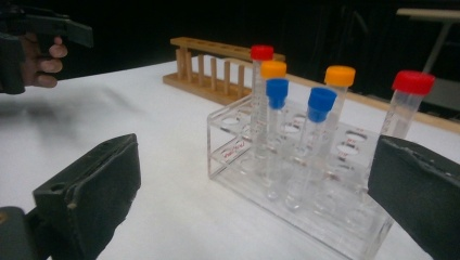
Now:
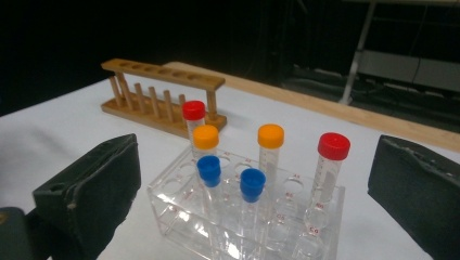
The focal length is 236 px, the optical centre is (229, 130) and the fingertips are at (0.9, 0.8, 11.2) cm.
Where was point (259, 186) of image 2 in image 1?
[331, 98]
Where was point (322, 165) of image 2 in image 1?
[393, 111]
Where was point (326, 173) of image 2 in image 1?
[396, 122]
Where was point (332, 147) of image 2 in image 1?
[413, 79]
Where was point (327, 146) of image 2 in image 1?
[406, 79]
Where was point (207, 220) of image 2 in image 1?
[265, 146]
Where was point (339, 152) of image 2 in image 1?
[421, 84]
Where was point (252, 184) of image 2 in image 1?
[323, 94]
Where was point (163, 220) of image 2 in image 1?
[215, 157]
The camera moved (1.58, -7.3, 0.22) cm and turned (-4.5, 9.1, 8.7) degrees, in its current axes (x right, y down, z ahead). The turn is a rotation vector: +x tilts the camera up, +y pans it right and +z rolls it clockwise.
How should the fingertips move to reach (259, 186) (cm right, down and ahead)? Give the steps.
Same point in image 1: (331, 98)
Lens distortion: small
Without the rotation = (331, 98) rotated by (4.5, -9.1, -8.7) degrees = (283, 69)
Parallax in y = 69 - 186 = -117 px
Pixels from centre = 69 - 130 = -61 px
Depth = (focal length × move down - pixels from centre × move ahead) / parallax = (236 × (-7.3) - (-61) × 0.22) / (-117) = (-1722.8 - (-13.42)) / (-117) = -1709.38 / (-117) = 14.6 cm
Right of the camera = (x - centre x) × depth / focal length = (259 - 229) × 14.6 / 236 = 1.9 cm
Down from the camera = (y - centre y) × depth / focal length = (186 - 130) × 14.6 / 236 = 3.5 cm
From the fingertips = (right, down, depth) - fingertips = (1.9, 3.5, 14.6) - (0.9, 0.8, 11.2) = (1.0, 2.7, 3.4) cm
If I closed now, would that point be between the fingertips? no
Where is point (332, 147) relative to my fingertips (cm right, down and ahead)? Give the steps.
Same point in image 1: (413, 79)
Lens distortion: small
Without the rotation = (413, 79) rotated by (4.5, -9.1, -8.7) degrees = (352, 43)
Parallax in y = 43 - 147 = -104 px
Pixels from centre = 43 - 130 = -87 px
Depth = (focal length × move down - pixels from centre × move ahead) / parallax = (236 × (-7.3) - (-87) × 0.22) / (-104) = (-1722.8 - (-19.14)) / (-104) = -1703.66 / (-104) = 16.4 cm
Right of the camera = (x - centre x) × depth / focal length = (332 - 229) × 16.4 / 236 = 7.2 cm
Down from the camera = (y - centre y) × depth / focal length = (147 - 130) × 16.4 / 236 = 1.2 cm
From the fingertips = (right, down, depth) - fingertips = (7.2, 1.2, 16.4) - (0.9, 0.8, 11.2) = (6.3, 0.4, 5.2) cm
If I closed now, would that point be between the fingertips? no
